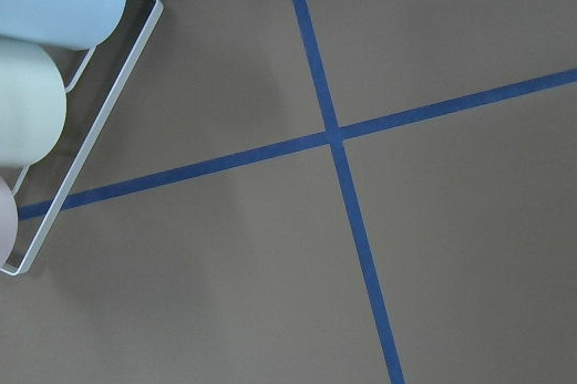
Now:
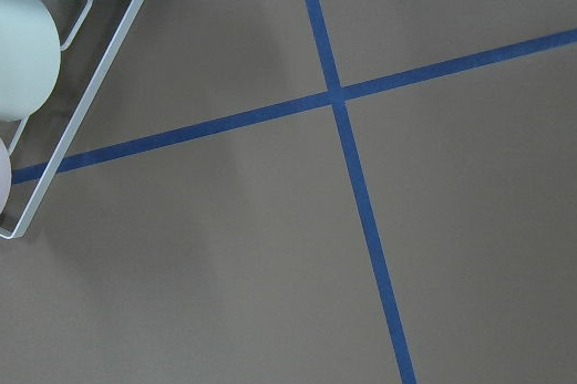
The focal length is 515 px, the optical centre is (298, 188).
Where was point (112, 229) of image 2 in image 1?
[114, 265]
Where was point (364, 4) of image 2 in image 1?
[361, 47]
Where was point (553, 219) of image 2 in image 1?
[546, 257]
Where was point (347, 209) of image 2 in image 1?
[344, 246]
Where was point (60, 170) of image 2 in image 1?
[64, 208]
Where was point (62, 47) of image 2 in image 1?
[67, 89]
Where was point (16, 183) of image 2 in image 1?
[22, 220]
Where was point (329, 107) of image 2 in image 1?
[327, 147]
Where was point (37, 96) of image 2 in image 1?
[42, 144]
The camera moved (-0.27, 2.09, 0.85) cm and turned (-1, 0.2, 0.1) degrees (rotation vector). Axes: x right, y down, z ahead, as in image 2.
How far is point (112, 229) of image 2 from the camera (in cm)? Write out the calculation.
Match in image 1: (114, 265)
Lens distortion: small
Corrected for the turn = (114, 265) rotated by (1, -0.2, -0.1) degrees = (113, 256)
Shift in y = 256 − 229 = 27 px
Pixels from centre = 256 − 188 = 68 px
Depth = (focal length × move down − pixels from centre × move ahead) / shift = (515 × 2.09 − 68 × 0.85) / 27 = (1076.35 − 57.8) / 27 = 1018.55 / 27 = 37.7 cm
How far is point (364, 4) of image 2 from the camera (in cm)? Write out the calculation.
Match in image 1: (361, 47)
Lens distortion: small
Corrected for the turn = (361, 47) rotated by (1, -0.2, -0.1) degrees = (359, 37)
Shift in y = 37 − 4 = 33 px
Pixels from centre = 37 − 188 = -151 px
Depth = (focal length × move down − pixels from centre × move ahead) / shift = (515 × 2.09 − (-151) × 0.85) / 33 = (1076.35 − (-128.35)) / 33 = 1204.7 / 33 = 36.5 cm
